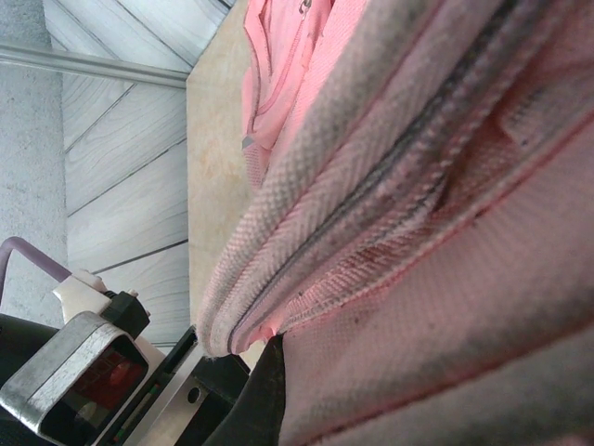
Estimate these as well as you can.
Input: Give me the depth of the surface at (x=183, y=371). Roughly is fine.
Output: approx. 18 cm
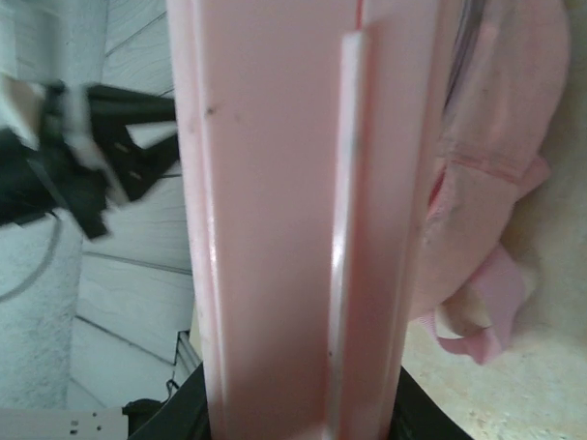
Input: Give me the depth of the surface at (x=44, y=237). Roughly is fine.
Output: approx. 71 cm
